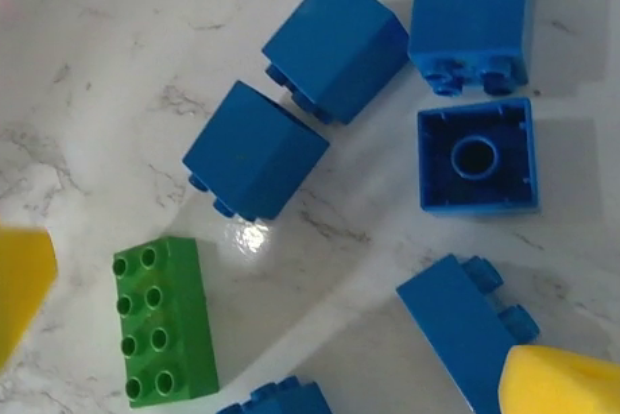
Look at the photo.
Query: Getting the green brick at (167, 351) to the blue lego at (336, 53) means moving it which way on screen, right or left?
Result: right
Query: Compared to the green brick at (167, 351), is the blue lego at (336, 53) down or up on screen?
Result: up
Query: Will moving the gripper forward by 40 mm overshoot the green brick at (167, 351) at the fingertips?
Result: no
